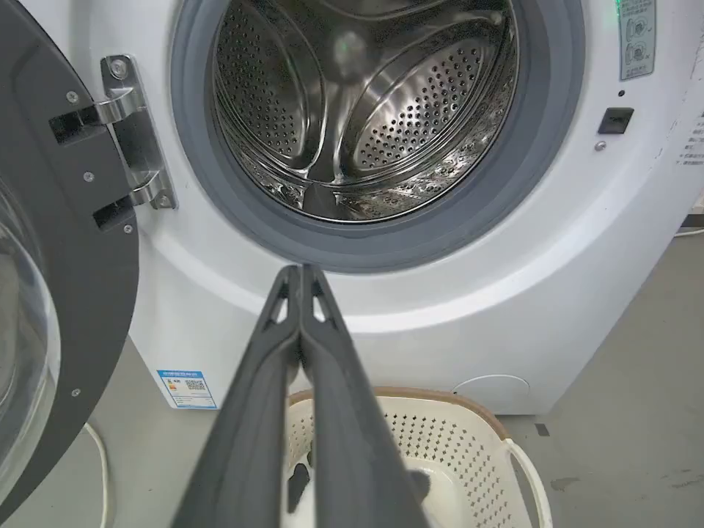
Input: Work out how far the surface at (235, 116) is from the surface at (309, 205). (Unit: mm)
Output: 145 millimetres
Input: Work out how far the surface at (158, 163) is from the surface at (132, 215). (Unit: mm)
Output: 61 millimetres
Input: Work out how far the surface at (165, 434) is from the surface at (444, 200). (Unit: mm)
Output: 580 millimetres
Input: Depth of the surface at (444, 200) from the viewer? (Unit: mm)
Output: 441 millimetres
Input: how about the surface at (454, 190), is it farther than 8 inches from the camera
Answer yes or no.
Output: Yes
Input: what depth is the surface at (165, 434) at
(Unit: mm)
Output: 575 millimetres
